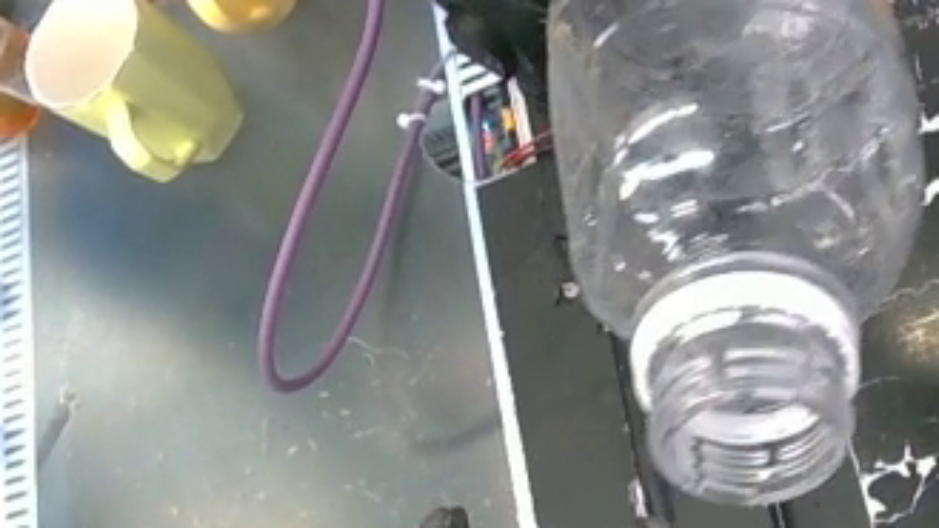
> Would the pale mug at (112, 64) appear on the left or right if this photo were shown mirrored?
right
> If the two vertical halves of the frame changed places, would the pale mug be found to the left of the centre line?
no
